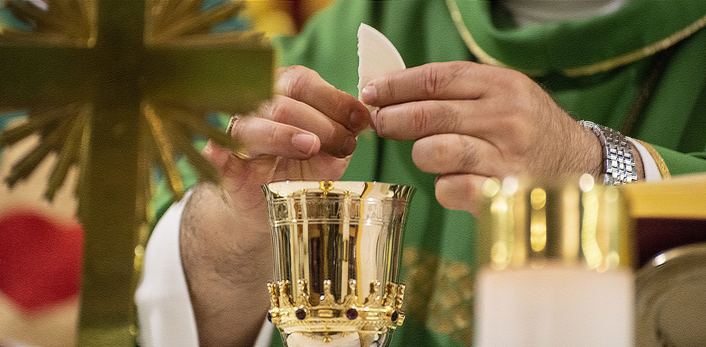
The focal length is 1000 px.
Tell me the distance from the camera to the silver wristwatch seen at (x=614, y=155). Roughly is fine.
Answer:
approx. 69cm
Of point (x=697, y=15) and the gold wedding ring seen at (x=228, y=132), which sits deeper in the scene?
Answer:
point (x=697, y=15)
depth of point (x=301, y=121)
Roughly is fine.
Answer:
approx. 59cm
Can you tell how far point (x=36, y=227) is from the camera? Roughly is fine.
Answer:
approx. 57cm
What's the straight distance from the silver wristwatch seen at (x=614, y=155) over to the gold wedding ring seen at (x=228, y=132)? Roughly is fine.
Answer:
approx. 32cm
